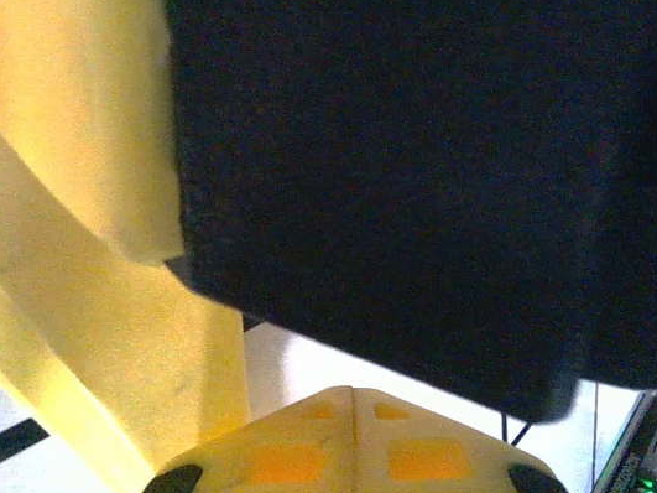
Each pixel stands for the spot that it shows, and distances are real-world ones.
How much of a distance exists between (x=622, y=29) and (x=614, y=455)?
1.153 ft

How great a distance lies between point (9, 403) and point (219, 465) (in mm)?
28

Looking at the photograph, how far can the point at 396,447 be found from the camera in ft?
0.23

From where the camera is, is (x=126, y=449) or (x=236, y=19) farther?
(x=126, y=449)

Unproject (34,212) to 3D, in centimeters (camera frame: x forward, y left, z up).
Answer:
(6.3, 3.8, 0.4)

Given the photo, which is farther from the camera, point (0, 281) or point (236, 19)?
point (0, 281)

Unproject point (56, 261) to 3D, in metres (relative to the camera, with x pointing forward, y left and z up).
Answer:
(0.065, 0.036, -0.002)

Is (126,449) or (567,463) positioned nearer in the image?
(126,449)

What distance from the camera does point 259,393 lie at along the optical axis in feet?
0.31

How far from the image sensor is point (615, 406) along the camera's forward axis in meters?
0.29

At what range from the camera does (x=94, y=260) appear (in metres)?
0.07

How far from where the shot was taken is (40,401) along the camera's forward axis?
2.62 inches

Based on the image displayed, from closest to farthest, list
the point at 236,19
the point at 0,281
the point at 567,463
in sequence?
the point at 236,19 < the point at 0,281 < the point at 567,463

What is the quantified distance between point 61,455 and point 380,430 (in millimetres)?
46

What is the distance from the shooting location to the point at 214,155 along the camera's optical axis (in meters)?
0.04

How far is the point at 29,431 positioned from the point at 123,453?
1.4 centimetres

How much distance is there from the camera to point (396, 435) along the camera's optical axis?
2.87 inches

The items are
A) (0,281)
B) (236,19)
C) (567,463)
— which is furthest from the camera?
(567,463)

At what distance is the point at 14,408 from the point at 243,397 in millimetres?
34

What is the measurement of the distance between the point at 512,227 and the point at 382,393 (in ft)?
0.20

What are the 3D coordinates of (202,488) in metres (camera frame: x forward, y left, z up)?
(0.061, 0.015, -0.030)

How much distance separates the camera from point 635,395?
32.3 cm

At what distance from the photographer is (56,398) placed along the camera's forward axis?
0.223 ft
